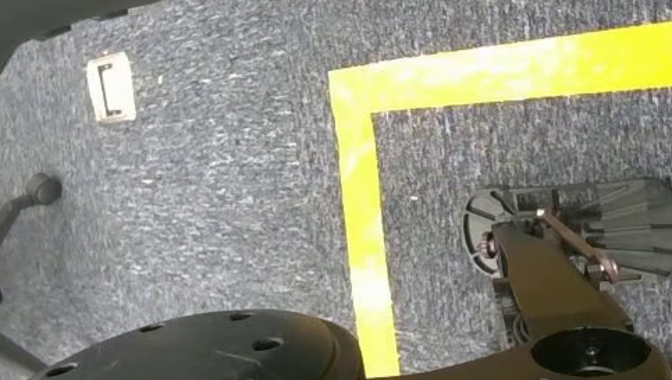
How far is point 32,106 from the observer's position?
126.6cm

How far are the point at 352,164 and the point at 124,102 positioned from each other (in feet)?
1.643

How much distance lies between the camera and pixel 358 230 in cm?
81.1

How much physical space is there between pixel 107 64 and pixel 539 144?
2.590 ft

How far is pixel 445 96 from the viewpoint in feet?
2.257

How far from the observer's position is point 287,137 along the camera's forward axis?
85.9cm

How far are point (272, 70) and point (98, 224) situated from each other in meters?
0.557

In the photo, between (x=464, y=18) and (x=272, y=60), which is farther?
(x=272, y=60)

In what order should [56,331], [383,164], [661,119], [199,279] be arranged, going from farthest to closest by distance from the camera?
1. [56,331]
2. [199,279]
3. [383,164]
4. [661,119]

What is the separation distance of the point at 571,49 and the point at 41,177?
108.6 cm

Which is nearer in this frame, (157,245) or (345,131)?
(345,131)

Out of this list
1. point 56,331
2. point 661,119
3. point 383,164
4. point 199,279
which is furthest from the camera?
point 56,331

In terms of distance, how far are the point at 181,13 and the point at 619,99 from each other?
0.671 m

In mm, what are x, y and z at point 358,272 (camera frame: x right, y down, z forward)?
(31, 110, 824)

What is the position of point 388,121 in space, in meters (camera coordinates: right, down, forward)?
(0.067, -0.086, 0.746)

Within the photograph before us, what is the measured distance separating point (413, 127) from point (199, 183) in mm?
422

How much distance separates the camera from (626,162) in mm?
578

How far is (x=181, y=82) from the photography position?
0.974 meters

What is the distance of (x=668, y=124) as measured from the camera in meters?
0.547

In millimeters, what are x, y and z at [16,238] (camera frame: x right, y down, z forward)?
(-714, 106, 1399)

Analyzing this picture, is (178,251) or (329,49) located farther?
(178,251)

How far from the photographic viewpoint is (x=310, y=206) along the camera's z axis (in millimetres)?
857

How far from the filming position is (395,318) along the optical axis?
801 millimetres
